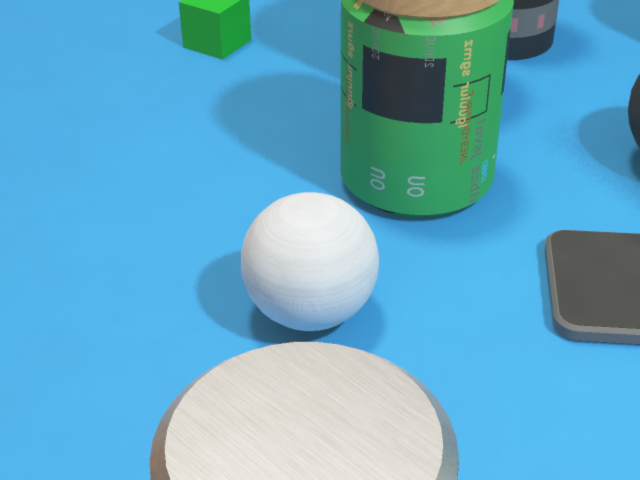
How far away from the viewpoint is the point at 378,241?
1.610ft

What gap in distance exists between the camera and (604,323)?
43.3 cm

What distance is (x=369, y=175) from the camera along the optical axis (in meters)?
0.494

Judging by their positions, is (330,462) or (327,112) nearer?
(330,462)

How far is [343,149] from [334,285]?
0.380 feet

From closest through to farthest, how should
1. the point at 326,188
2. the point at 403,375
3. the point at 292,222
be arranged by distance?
the point at 403,375 < the point at 292,222 < the point at 326,188

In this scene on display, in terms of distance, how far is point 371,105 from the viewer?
1.545 feet

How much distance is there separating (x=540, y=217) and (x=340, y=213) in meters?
0.130

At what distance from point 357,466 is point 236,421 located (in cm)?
3.2

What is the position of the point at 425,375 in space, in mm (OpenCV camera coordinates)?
(42, 54, 422)

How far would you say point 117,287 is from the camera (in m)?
0.466

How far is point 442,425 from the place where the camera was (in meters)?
0.255

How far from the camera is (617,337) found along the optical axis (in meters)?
0.431

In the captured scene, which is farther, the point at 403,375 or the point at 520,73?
the point at 520,73

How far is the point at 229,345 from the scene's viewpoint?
0.436 m

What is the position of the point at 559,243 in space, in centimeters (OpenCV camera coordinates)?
(10.8, 0.2, 47.5)

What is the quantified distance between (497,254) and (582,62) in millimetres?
196
